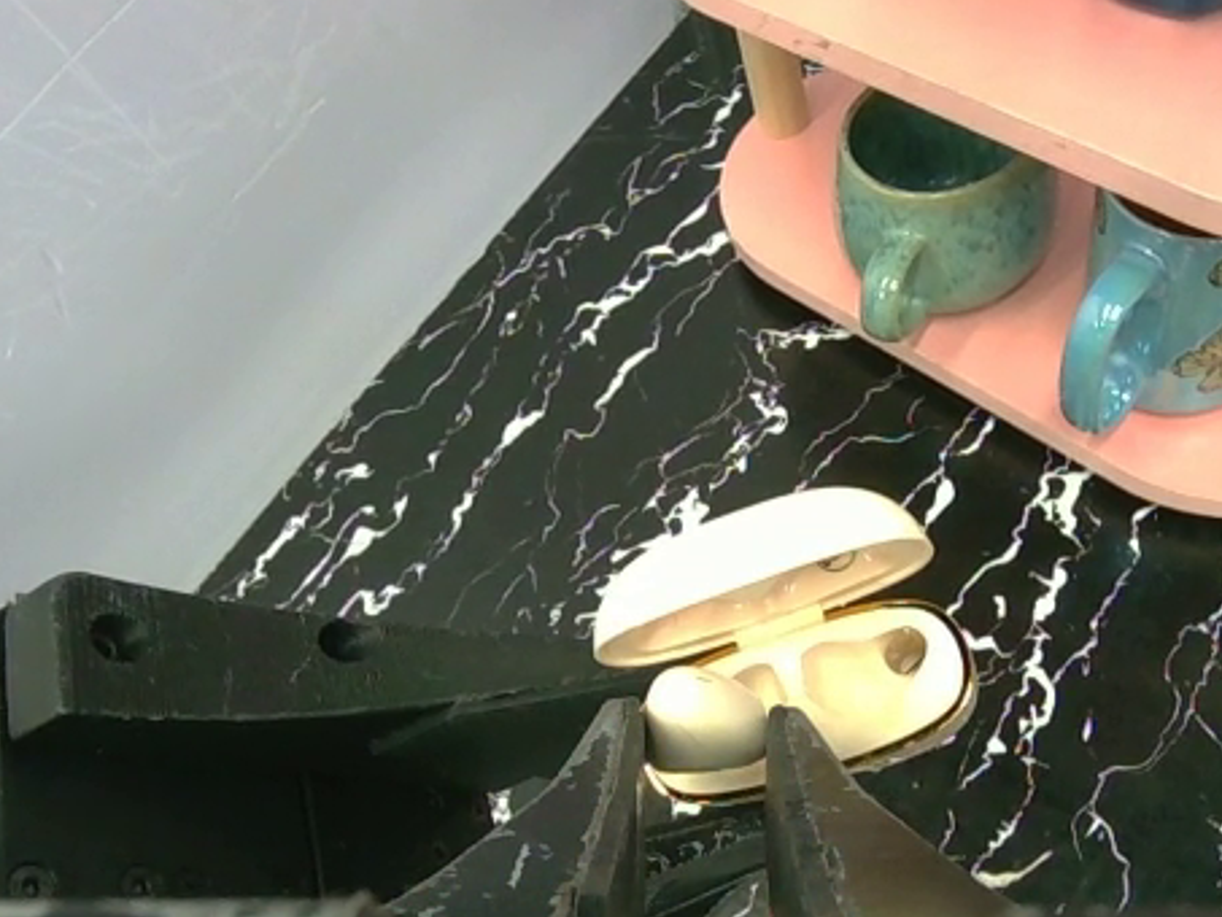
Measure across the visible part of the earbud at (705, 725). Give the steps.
Physical size ≈ 1.4 cm
Edges: (705, 670), (705, 770)
Size in the image = 770 − 670 = 100 px
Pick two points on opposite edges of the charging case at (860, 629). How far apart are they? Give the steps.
Physical size ≈ 5.1 cm
Edges: (657, 544), (976, 677)
Size in the image = √((976 − 657)² + (677 − 544)²) = 346 px
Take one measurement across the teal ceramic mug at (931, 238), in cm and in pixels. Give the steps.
Physical size ≈ 9.7 cm
Edges: (836, 197), (1024, 278)
Size in the image = √((1024 − 836)² + (278 − 197)²) = 205 px
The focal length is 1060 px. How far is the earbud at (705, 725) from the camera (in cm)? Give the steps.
Depth = focal length × physical size ÷ size in the image = 1060 × 1.4 ÷ 100 = 14.8 cm
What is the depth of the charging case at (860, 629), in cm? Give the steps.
Depth = focal length × physical size ÷ size in the image = 1060 × 5.1 ÷ 346 = 15.6 cm
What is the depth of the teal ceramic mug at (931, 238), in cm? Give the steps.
Depth = focal length × physical size ÷ size in the image = 1060 × 9.7 ÷ 205 = 50.2 cm
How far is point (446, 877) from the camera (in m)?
0.087
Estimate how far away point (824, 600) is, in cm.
16.2
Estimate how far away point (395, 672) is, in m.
0.166
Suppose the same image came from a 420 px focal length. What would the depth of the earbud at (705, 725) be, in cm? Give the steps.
Depth = focal length × physical size ÷ size in the image = 420 × 1.4 ÷ 100 = 5.9 cm
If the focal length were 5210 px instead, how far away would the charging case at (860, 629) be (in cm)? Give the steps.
Depth = focal length × physical size ÷ size in the image = 5210 × 5.1 ÷ 346 = 76.8 cm
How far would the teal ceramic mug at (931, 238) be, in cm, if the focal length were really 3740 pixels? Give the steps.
Depth = focal length × physical size ÷ size in the image = 3740 × 9.7 ÷ 205 = 177.0 cm
